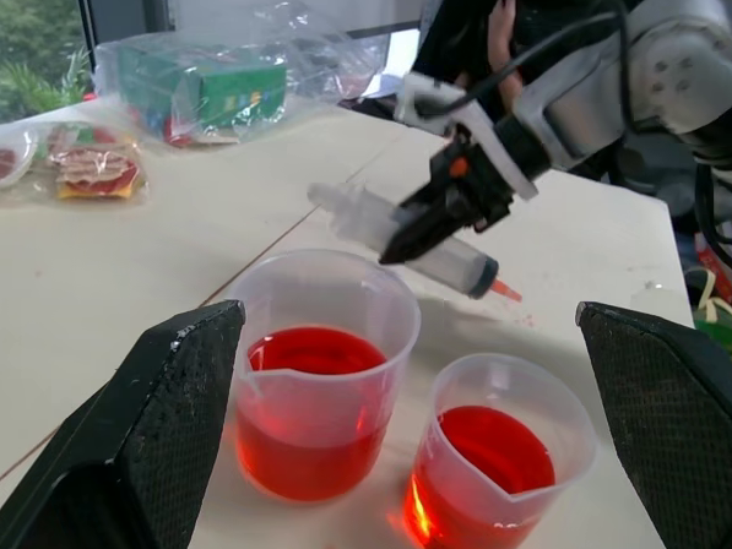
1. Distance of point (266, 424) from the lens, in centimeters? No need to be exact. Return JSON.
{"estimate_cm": 22}
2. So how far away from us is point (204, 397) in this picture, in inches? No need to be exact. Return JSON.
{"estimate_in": 3}
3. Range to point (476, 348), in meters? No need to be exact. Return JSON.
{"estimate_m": 0.36}
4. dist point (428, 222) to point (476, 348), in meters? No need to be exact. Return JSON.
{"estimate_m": 0.11}
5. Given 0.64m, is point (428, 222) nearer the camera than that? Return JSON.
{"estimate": true}
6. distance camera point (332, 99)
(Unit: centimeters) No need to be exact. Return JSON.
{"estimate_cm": 73}
